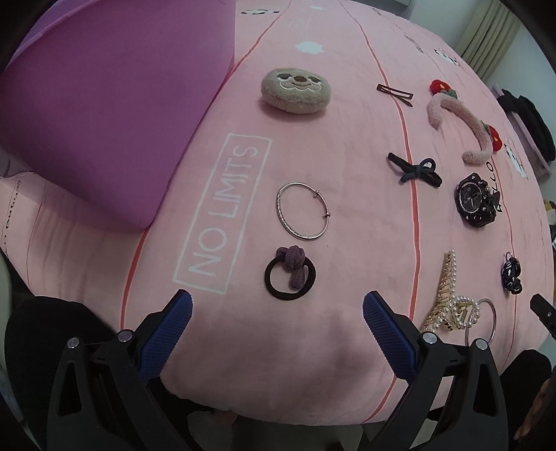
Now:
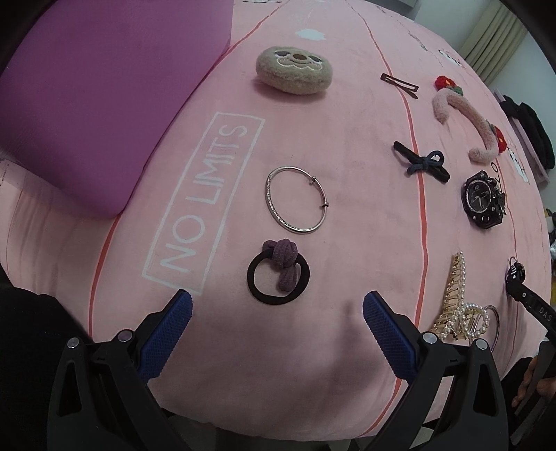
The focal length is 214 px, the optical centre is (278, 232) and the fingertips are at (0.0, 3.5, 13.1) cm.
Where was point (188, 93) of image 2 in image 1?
[201, 114]
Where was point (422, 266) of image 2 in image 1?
[415, 266]
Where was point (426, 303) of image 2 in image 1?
[420, 298]
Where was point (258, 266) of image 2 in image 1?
[273, 268]
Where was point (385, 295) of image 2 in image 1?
[384, 294]
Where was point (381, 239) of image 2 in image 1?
[377, 243]
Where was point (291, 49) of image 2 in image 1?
[292, 71]
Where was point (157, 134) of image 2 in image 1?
[177, 154]
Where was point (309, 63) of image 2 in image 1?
[309, 85]
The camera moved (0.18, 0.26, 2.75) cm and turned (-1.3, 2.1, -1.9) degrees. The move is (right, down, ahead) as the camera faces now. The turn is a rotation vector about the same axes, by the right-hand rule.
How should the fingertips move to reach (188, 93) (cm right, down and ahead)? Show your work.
Match in image 1: (201, 114)
Lens distortion: too large to triangulate
Depth ≈ 16.7 cm
Right of the camera ≈ -9.1 cm
Down from the camera ≈ -14.1 cm
Offset = (right, down, depth) − fingertips = (-9.1, -14.1, 16.7) − (0.0, 3.5, 13.1) = (-9.1, -17.6, 3.6) cm
Between the fingers? no
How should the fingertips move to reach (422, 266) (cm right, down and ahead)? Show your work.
Match in image 1: (415, 266)
Lens distortion: too large to triangulate
Depth ≈ 14.5 cm
Right of the camera ≈ 11.8 cm
Down from the camera ≈ 2.9 cm
Offset = (right, down, depth) − fingertips = (11.8, 2.9, 14.5) − (0.0, 3.5, 13.1) = (11.8, -0.6, 1.4) cm
Between the fingers? no
